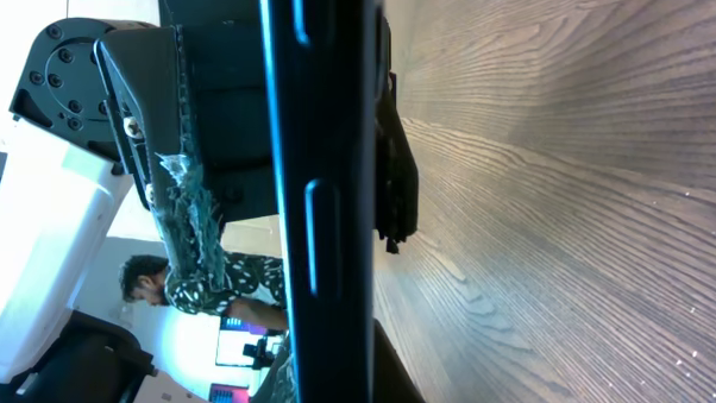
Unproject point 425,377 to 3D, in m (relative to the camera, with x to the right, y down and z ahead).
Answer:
(0.091, 0.240, 0.528)

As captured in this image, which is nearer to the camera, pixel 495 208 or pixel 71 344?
pixel 71 344

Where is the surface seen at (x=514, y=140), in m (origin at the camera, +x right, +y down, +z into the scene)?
(0.161, -0.063, 0.399)

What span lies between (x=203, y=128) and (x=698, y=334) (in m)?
0.27

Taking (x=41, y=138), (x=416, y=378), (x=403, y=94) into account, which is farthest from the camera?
(x=403, y=94)

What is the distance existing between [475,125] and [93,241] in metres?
0.42

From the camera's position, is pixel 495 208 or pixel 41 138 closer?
pixel 41 138

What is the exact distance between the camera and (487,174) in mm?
443

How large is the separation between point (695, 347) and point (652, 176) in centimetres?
10.1

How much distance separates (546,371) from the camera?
31.3 cm

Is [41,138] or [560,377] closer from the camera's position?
[41,138]

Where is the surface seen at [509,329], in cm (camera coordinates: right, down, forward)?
(14.3, 12.1, 36.6)

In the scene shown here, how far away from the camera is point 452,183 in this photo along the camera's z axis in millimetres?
527

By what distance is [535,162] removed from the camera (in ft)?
1.18

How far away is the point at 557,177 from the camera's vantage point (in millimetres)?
329

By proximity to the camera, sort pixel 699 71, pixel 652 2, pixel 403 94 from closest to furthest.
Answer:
pixel 699 71 → pixel 652 2 → pixel 403 94

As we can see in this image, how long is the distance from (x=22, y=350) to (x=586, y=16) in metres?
0.48

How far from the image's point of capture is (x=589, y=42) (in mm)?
313

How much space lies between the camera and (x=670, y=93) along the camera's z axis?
0.24 m

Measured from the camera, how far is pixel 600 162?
0.944 feet

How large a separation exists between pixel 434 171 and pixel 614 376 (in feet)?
1.25

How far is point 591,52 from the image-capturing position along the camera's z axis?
0.31m

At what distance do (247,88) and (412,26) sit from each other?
2.551ft
